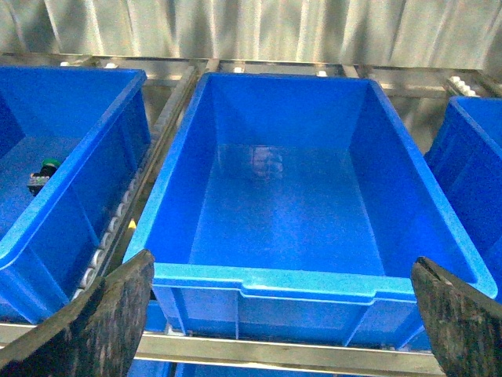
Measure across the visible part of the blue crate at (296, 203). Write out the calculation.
Real span ≈ 35.7 cm
Edge pixels: (148, 201), (457, 217)
Apparent span = √((457 - 148)² + (217 - 201)²) = 309 px
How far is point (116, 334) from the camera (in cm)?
7.8
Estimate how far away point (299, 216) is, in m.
0.593
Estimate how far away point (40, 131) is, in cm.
74.9
